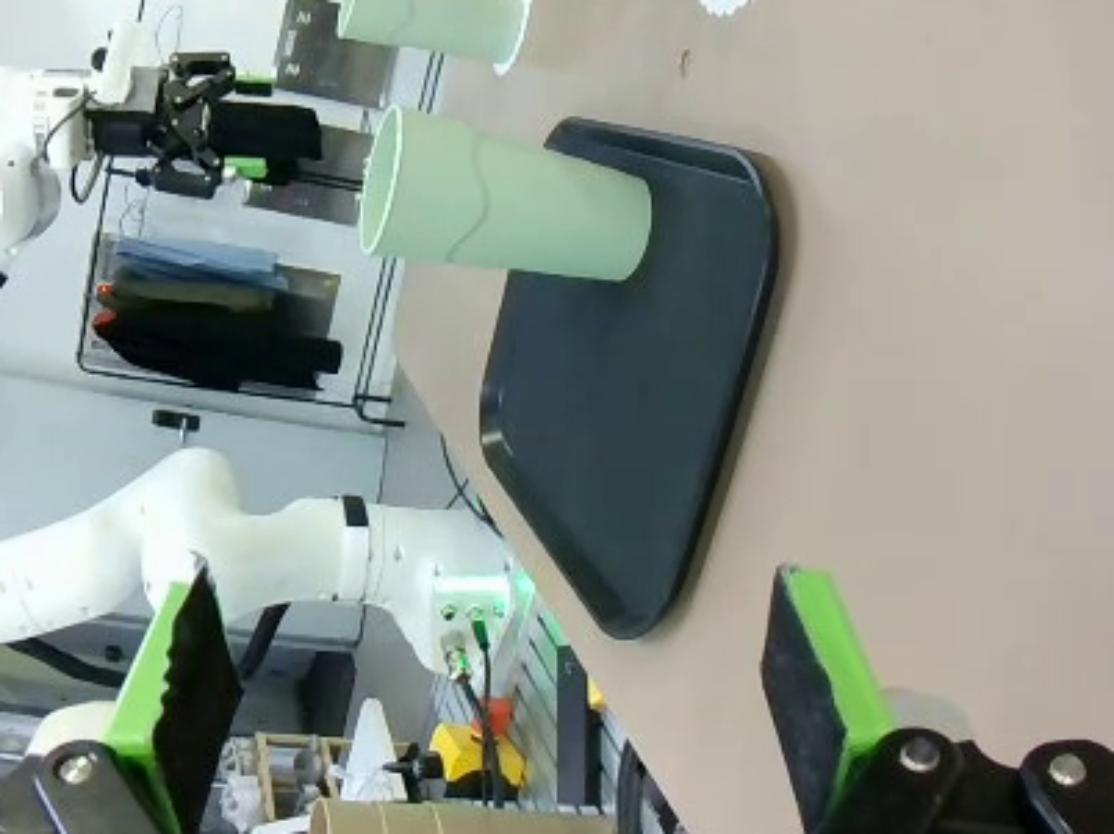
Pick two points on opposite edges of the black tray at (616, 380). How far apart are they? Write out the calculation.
Real size: about 26.6 cm
Edges: (562, 570), (679, 139)
Size in the image = sqrt((679 - 562)^2 + (570 - 139)^2) = 447 px
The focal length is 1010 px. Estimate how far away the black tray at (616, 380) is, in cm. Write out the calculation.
Distance from the camera = focal length * real size / size in the image = 1010 * 26.6 / 447 = 60.1 cm
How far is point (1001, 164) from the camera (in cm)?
32.3
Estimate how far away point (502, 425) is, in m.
0.759
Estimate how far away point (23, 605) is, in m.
0.918
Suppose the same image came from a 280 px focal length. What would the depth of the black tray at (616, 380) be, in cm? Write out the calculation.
Distance from the camera = focal length * real size / size in the image = 280 * 26.6 / 447 = 16.7 cm
